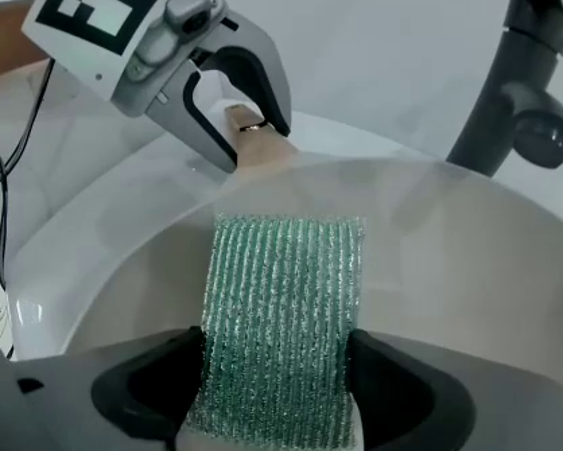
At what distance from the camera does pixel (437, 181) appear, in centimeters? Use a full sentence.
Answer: Pixel (437, 181) is at a depth of 12.8cm.
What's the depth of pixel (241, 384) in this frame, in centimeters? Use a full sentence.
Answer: The distance from the camera to pixel (241, 384) is 7.3cm.
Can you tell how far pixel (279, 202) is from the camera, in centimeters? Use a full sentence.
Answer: From the lens, pixel (279, 202) is about 14.1cm away.
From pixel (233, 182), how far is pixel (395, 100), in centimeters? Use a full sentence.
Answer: A string stretched from pixel (233, 182) to pixel (395, 100) would measure 20.9cm.
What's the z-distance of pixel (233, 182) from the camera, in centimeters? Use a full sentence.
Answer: In this image, the depth of pixel (233, 182) is roughly 13.6cm.
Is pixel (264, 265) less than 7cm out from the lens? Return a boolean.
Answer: false
